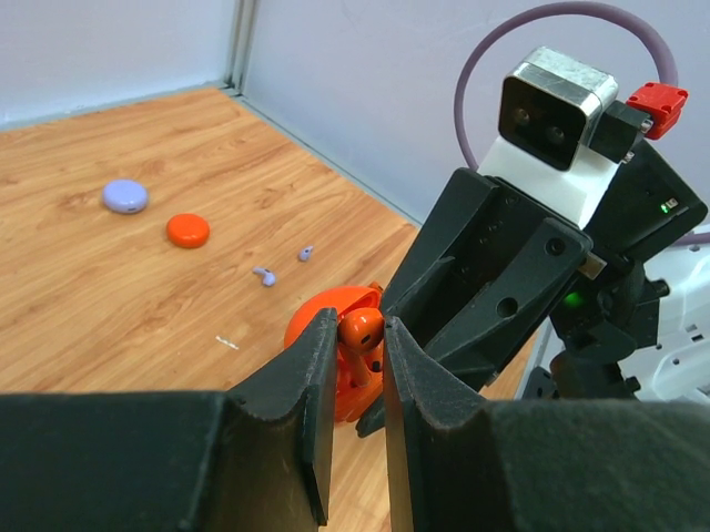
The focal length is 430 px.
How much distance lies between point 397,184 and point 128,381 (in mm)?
567

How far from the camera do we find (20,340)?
1.245 feet

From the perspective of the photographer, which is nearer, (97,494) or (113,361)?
(97,494)

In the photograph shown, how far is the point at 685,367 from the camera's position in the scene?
362 mm

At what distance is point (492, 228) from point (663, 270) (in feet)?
0.548

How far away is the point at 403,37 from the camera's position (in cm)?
67.7

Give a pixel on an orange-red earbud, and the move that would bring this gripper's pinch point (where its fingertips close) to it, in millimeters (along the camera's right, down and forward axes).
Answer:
(361, 326), offset (0, 0, -11)

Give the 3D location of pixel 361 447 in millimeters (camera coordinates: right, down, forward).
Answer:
(-1, 174, 424)

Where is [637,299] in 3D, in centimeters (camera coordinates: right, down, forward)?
(18.1, 2.0, 28.2)

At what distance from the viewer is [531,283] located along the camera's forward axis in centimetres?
18.5

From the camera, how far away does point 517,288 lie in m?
0.186

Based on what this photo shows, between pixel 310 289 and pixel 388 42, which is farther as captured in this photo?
pixel 388 42

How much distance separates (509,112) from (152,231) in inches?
17.73

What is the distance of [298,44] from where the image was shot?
30.48 inches

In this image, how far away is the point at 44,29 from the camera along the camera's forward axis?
0.540 meters

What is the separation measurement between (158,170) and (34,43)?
206 millimetres

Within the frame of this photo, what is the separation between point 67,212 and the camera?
49.1 cm

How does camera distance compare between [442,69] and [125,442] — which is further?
[442,69]
